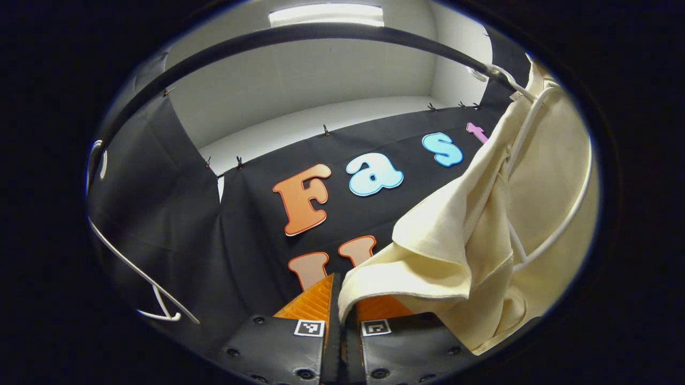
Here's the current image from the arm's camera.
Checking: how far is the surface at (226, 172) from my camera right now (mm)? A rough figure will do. About 859 millimetres
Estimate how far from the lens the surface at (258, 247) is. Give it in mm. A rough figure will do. About 612 millimetres
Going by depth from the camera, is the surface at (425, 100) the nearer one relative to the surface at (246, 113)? Nope
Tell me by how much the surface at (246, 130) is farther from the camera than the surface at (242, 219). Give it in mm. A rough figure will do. About 894 millimetres
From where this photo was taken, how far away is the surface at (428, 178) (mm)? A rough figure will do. About 620 millimetres
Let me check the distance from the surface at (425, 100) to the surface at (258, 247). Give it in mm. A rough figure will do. About 2532 millimetres
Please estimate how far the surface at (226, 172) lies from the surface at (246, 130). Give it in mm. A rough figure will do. About 1040 millimetres
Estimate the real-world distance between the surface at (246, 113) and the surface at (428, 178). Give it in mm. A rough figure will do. About 1844 millimetres
